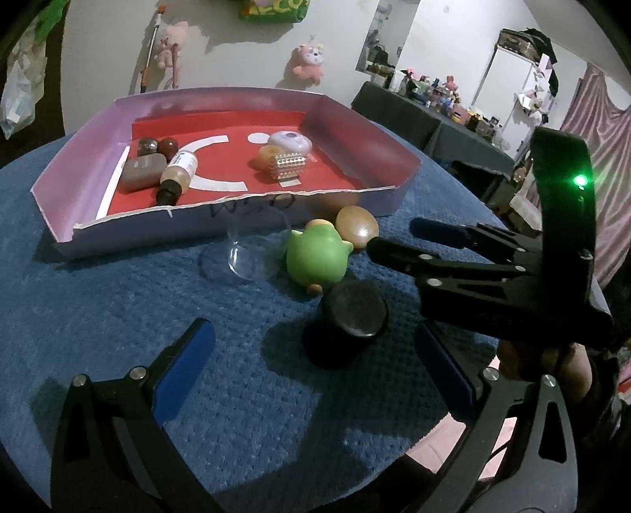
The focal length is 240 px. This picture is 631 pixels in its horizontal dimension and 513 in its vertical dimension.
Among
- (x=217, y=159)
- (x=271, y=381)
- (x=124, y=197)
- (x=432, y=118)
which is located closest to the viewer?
(x=271, y=381)

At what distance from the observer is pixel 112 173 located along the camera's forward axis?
7.50 inches

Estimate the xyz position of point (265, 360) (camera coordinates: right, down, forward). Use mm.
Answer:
(-26, 59, 121)

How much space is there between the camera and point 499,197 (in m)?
1.784

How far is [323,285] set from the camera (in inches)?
5.90

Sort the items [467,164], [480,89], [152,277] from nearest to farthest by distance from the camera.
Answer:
[152,277] < [467,164] < [480,89]

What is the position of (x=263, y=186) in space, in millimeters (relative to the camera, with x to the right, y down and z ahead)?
(-48, -64, 227)

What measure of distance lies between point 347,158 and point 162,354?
296 mm

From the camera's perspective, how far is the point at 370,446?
0.322 ft

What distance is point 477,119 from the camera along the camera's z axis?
1.318 m

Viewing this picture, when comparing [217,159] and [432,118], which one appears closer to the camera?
[217,159]

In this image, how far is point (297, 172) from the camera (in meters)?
0.238

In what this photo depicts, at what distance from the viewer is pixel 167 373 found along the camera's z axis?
0.063 m

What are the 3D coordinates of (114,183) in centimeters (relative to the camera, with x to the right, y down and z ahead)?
(-20.5, -7.1, 18.2)

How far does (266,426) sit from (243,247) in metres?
0.119

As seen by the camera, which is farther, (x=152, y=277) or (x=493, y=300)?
(x=152, y=277)

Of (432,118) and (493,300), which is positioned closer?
(493,300)

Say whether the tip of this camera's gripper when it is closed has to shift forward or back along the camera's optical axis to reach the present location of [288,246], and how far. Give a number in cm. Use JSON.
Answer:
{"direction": "forward", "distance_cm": 2.4}

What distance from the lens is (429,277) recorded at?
117 mm

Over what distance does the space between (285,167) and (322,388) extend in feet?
0.634

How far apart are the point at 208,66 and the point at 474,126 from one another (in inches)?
71.25

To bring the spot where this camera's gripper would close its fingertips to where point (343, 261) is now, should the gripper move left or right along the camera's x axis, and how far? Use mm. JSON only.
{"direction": "right", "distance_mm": 20}

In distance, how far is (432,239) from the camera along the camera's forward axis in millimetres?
193

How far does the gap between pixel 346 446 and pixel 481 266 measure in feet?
0.403

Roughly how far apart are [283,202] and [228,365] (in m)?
0.110

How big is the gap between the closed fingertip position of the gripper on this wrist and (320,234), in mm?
50

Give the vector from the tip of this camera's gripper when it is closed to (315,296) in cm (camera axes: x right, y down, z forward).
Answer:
(0.2, -0.5, 2.8)
